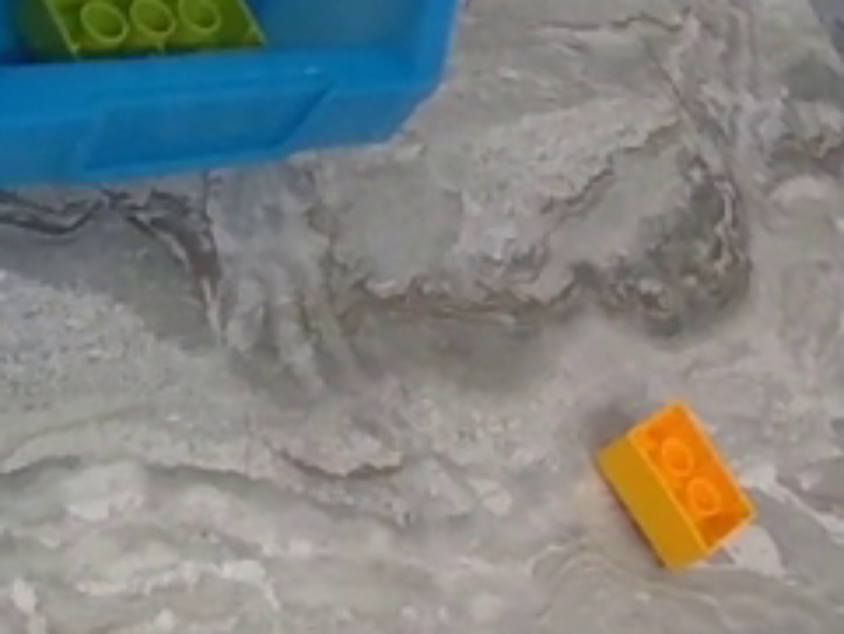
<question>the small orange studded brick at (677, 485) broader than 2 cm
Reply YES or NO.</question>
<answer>YES</answer>
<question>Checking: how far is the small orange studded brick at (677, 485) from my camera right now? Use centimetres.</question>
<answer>45.9 cm</answer>
